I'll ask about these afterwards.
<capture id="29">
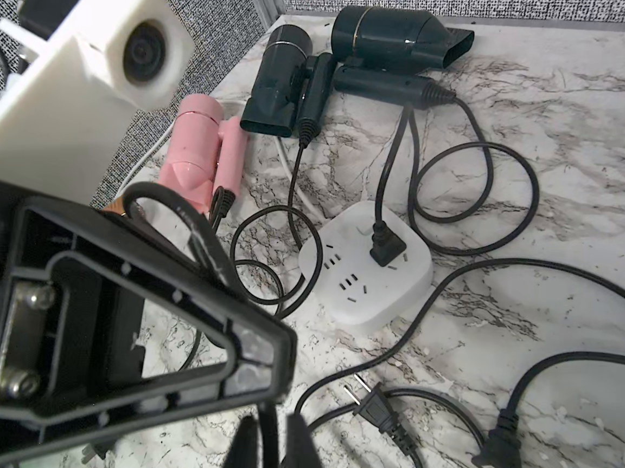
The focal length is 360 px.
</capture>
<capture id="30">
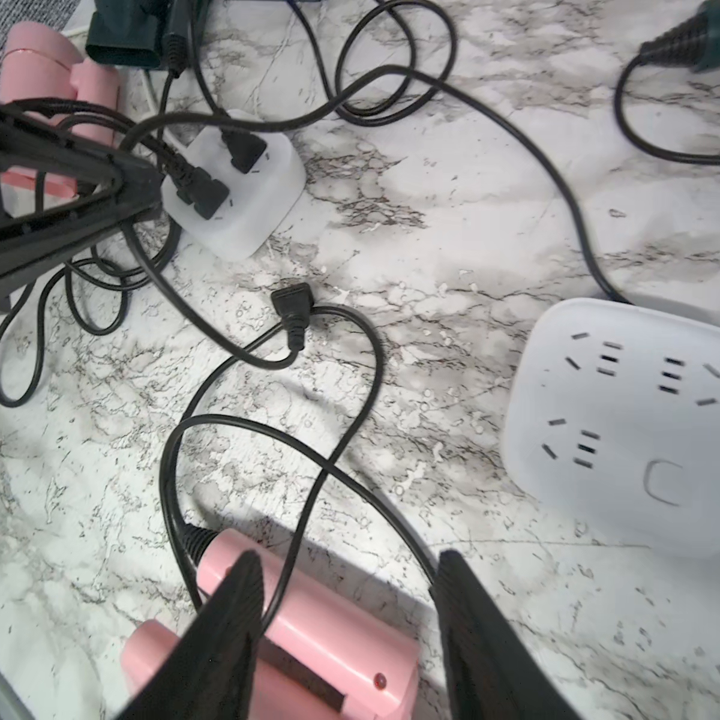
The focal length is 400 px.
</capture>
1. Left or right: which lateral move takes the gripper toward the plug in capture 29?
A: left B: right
B
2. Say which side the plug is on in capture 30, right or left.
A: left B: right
A
